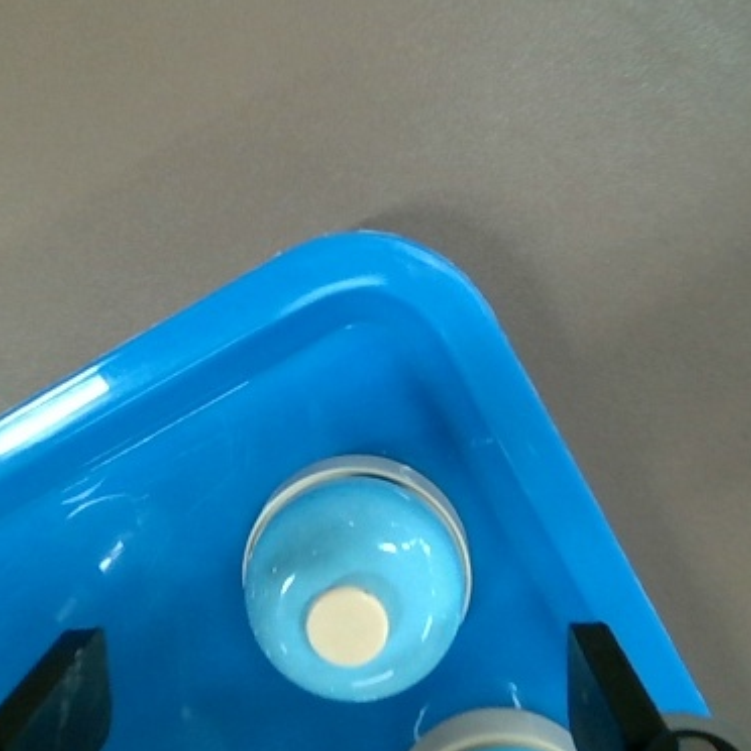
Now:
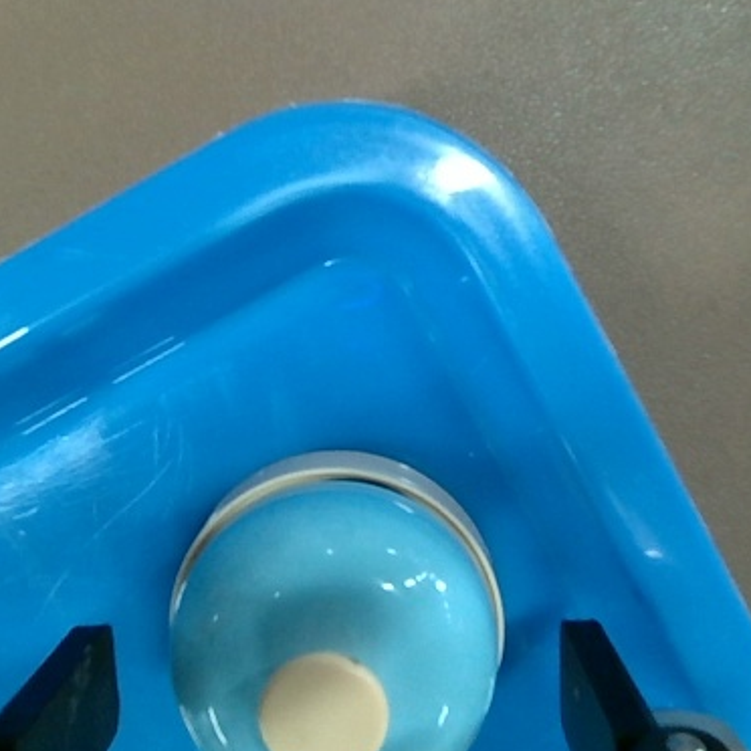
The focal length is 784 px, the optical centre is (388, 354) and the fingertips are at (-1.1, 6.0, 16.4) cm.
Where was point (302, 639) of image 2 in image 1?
[331, 579]
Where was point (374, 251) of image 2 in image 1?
[378, 321]
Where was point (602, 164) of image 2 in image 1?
[542, 254]
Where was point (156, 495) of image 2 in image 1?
[231, 484]
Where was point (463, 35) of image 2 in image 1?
[439, 165]
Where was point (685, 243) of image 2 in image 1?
[601, 309]
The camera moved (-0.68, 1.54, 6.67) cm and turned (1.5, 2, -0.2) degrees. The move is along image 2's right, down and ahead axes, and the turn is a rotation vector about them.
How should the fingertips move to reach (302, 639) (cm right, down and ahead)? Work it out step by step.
In image 1: (331, 579)
Lens distortion: small
With the camera's turn undone = (331, 579) rotated by (-1.5, -2, 0.2) degrees = (302, 602)
Shift in y = 602 − 639 = -37 px
Pixels from centre = 602 − 354 = 248 px
Depth = (focal length × move down − pixels from centre × move ahead) ÷ shift = (784 × 1.54 − 248 × 6.67) ÷ (-37) = (1207.36 − 1654.16) ÷ (-37) = -446.8 ÷ (-37) = 12.1 cm
Right of the camera = (x − centre x) × depth ÷ focal length = (302 − 388) × 12.1 ÷ 784 = -1.3 cm
Down from the camera = (y − centre y) × depth ÷ focal length = (639 − 354) × 12.1 ÷ 784 = 4.4 cm
From the fingertips = (right, down, depth) − fingertips = (-1.3, 4.4, 12.1) − (-1.1, 6.0, 16.4) = (-0.2, -1.6, -4.3) cm
Between the fingers? no
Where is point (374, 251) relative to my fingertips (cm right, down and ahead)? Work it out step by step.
In image 1: (378, 321)
Lens distortion: small
With the camera's turn undone = (378, 321) rotated by (-1.5, -2, 0.2) degrees = (351, 341)
Shift in y = 341 − 251 = 90 px
Pixels from centre = 341 − 354 = -13 px
Depth = (focal length × move down − pixels from centre × move ahead) ÷ shift = (784 × 1.54 − (-13) × 6.67) ÷ 90 = (1207.36 − (-86.71)) ÷ 90 = 1294.07 ÷ 90 = 14.4 cm
Right of the camera = (x − centre x) × depth ÷ focal length = (374 − 388) × 14.4 ÷ 784 = -0.3 cm
Down from the camera = (y − centre y) × depth ÷ focal length = (251 − 354) × 14.4 ÷ 784 = -1.9 cm
From the fingertips = (right, down, depth) − fingertips = (-0.3, -1.9, 14.4) − (-1.1, 6.0, 16.4) = (0.8, -7.9, -2.0) cm
Between the fingers? no
